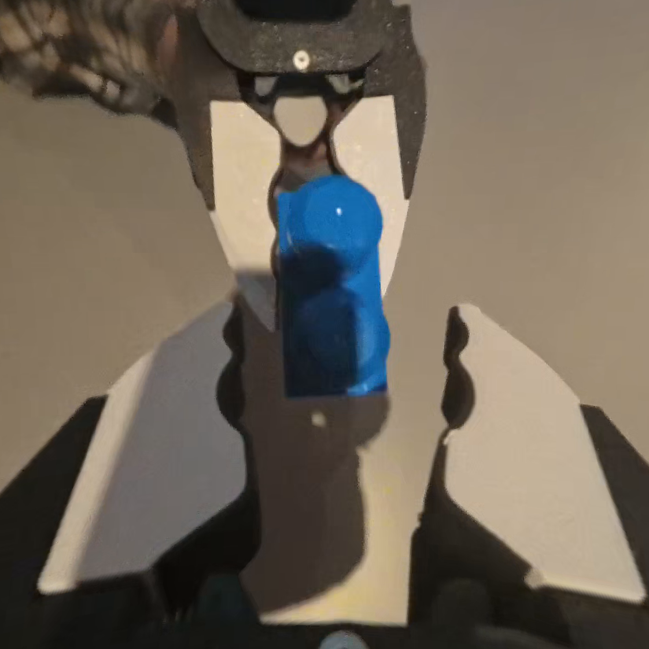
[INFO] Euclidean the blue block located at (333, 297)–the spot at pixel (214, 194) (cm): 8.4
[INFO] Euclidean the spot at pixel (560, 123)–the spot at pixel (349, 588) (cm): 35.1
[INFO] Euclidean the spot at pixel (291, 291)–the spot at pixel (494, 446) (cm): 7.6
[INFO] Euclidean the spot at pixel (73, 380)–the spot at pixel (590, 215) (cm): 35.8
